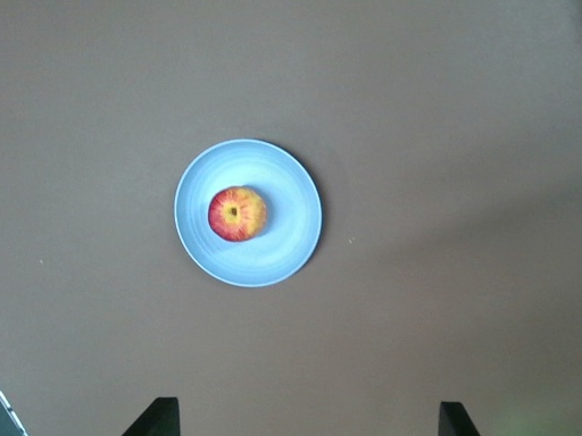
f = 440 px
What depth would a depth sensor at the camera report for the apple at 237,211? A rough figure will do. 557 millimeters
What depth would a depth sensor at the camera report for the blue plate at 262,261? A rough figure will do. 621 millimeters
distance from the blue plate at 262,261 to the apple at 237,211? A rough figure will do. 93 millimeters
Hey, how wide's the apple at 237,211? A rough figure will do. 73 millimeters
